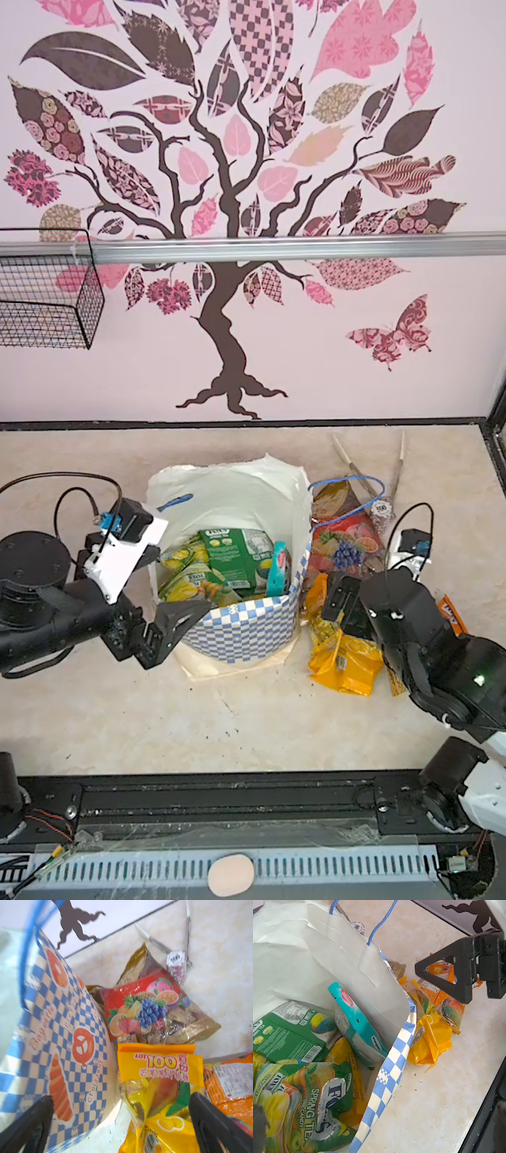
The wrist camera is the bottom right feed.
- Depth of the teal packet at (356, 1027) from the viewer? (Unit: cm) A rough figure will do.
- Around 35cm
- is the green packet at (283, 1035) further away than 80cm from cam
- No
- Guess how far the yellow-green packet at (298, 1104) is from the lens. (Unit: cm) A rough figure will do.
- Around 33cm
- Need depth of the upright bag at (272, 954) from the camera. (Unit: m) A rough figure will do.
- Around 0.35m
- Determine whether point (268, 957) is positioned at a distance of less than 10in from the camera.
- No
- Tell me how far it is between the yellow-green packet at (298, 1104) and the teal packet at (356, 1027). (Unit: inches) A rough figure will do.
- Around 5in
